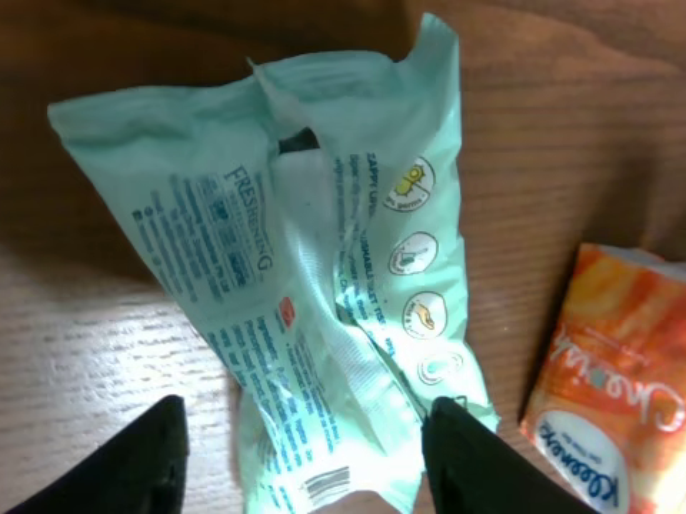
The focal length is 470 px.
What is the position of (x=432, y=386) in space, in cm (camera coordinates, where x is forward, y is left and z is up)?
(12.3, -2.3, -3.4)

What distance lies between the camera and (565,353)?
15.3 cm

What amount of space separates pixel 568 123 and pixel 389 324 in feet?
0.27

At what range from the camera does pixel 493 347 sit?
16.0 centimetres

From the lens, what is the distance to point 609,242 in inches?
6.35

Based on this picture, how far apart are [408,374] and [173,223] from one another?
6.9 cm

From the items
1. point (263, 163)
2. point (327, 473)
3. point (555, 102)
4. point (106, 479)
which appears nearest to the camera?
point (106, 479)

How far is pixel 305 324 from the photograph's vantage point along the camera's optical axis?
0.10 metres

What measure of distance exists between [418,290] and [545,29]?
0.08 meters

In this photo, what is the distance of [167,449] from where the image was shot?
8.2 cm

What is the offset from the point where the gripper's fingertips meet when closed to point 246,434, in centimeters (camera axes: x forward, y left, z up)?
(2.2, 1.5, -1.2)

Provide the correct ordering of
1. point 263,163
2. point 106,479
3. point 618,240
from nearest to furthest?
point 106,479
point 263,163
point 618,240

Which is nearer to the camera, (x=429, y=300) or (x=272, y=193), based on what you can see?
(x=272, y=193)

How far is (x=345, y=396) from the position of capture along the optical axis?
0.354 feet

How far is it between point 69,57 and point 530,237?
0.435 ft

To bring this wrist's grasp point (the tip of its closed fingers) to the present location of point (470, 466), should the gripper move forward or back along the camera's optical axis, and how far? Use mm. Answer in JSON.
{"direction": "back", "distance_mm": 25}

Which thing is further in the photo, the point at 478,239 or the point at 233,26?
the point at 478,239

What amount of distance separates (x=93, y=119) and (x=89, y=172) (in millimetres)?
10

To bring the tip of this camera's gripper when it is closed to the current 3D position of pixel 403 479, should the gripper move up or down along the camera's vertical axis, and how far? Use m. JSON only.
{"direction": "down", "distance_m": 0.025}

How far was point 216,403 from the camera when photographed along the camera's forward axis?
12.9cm

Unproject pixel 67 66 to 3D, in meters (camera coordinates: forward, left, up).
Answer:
(0.090, 0.056, 0.039)

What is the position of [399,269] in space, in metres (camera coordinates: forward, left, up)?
(0.108, -0.013, -0.003)

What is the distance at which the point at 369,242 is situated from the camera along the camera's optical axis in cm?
10.2

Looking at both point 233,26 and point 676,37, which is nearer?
point 233,26

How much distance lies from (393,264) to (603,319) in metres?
0.07

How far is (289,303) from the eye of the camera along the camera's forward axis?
0.10m

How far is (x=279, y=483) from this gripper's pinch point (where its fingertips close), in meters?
0.03
